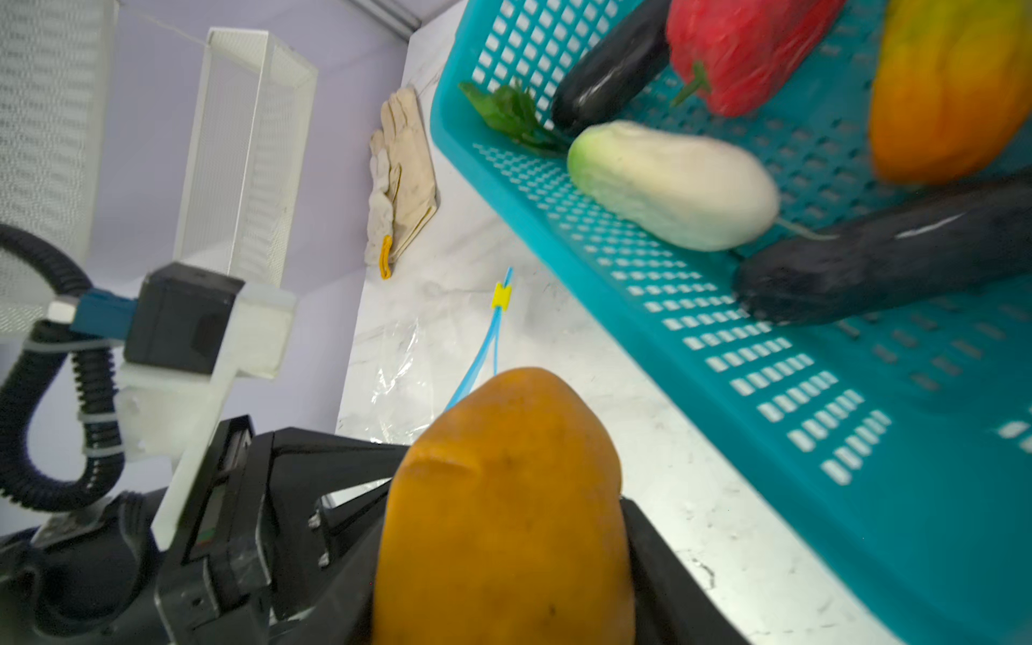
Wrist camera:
- If the red pepper at pixel x=743, y=50 were moved slightly leftward in the frame, would it get farther from the yellow-orange fruit at pixel x=503, y=491 in the image?
- No
- Printing this photo line by line beginning at the top, would the red pepper at pixel x=743, y=50 start printing earlier than the yellow-orange fruit at pixel x=503, y=491?
- Yes
- If each object's y is its pixel distance from the top edge of the image, which is farther from zero, the red pepper at pixel x=743, y=50 or the yellow-orange fruit at pixel x=503, y=491?
- The yellow-orange fruit
- With the photo rotated by two full turns, is the yellow-orange fruit at pixel x=503, y=491 to the right or left of the red pepper at pixel x=743, y=50?
- Left
